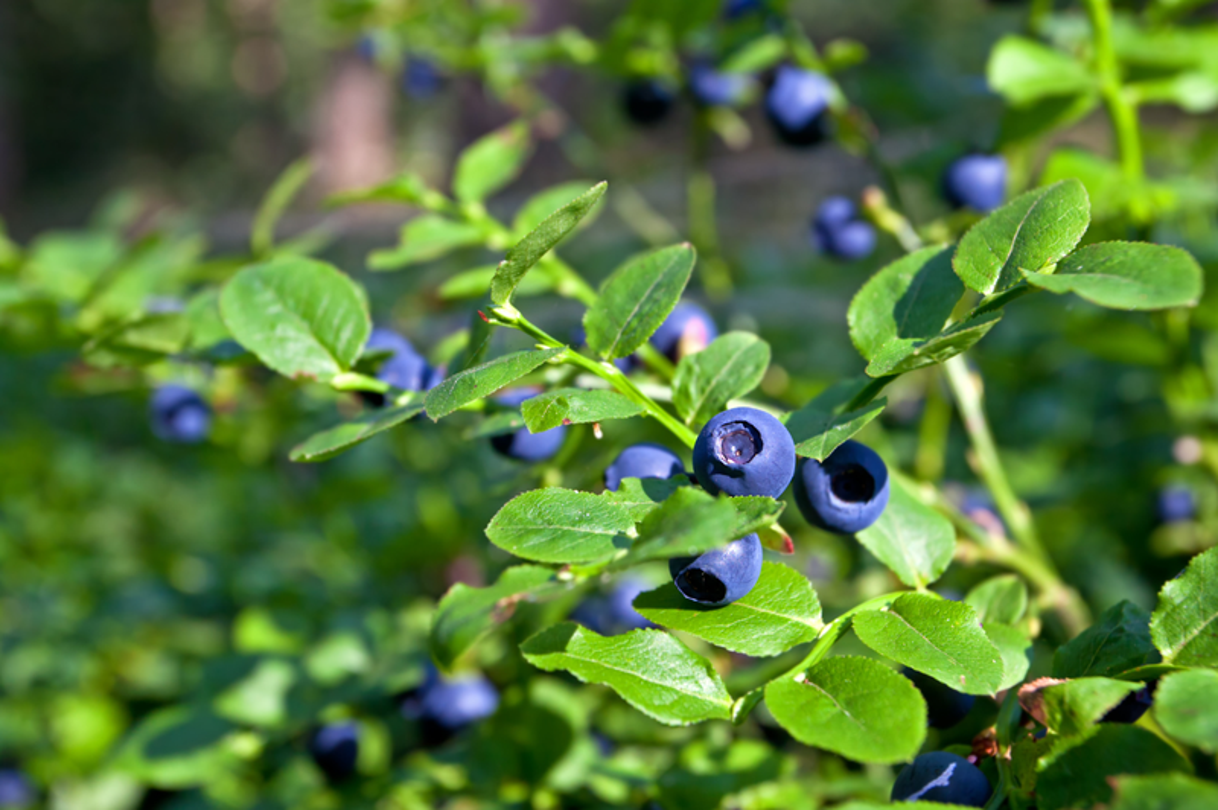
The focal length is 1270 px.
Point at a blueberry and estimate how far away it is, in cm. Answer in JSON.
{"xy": [745, 454], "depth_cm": 11.2}
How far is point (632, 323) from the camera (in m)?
0.12
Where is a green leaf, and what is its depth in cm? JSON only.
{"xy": [637, 670], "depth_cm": 11.2}
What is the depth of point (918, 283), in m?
0.12
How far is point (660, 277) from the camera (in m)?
0.12
